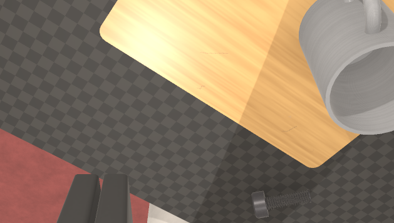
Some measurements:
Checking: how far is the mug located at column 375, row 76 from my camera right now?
Roughly 376 mm
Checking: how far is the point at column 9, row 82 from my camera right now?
Roughly 424 mm
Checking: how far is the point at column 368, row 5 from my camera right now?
Roughly 287 mm
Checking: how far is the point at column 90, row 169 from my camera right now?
Roughly 493 mm
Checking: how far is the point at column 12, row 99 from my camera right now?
Roughly 436 mm
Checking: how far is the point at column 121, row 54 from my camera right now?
Roughly 406 mm
